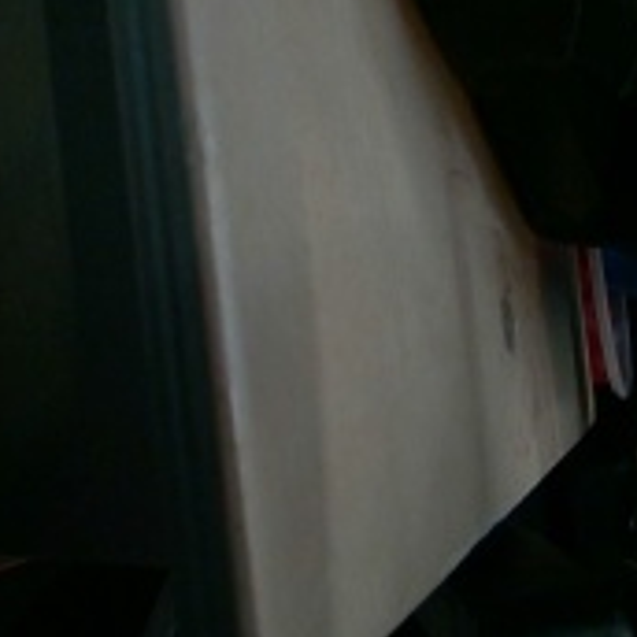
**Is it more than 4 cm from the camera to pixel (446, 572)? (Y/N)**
Y

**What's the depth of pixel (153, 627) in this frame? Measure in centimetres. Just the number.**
7.9

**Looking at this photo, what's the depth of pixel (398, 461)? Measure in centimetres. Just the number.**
7.0

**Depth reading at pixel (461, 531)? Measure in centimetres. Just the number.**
8.4

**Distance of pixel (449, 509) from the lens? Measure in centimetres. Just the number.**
8.1

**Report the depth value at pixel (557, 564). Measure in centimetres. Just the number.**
8.6

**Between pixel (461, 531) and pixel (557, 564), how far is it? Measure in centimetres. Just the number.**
1.5

